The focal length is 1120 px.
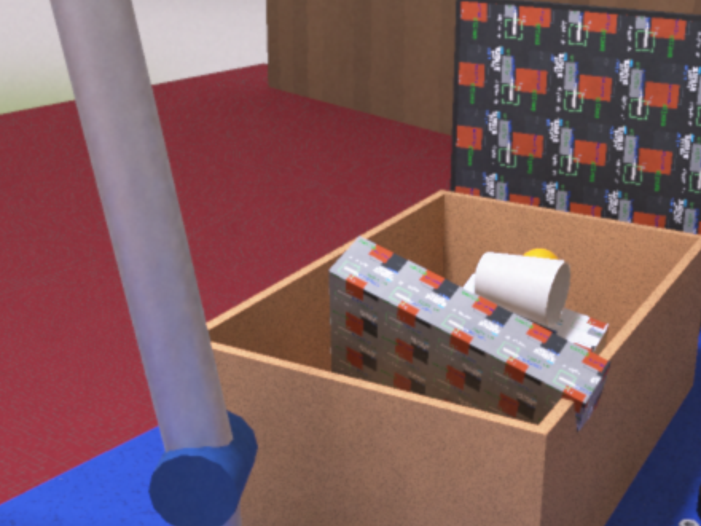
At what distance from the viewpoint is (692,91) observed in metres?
1.560

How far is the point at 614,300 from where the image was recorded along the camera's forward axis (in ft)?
5.022

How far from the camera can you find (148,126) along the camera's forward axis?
86.9cm

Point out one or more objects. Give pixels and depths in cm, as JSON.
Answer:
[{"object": "monitor", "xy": [657, 115], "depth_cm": 159.3}, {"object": "cup", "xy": [524, 286], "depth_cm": 134.2}, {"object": "box", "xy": [451, 341], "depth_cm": 106.7}]

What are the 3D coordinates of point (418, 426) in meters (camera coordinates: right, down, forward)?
(0.063, 0.151, 1.030)

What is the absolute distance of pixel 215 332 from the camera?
1186 millimetres

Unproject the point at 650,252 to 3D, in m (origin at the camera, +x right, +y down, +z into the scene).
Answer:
(0.406, -0.014, 1.481)

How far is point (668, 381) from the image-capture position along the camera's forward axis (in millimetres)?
1371

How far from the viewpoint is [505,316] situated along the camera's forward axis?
1.072m

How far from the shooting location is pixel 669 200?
5.331 feet

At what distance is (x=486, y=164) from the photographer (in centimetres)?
174.0
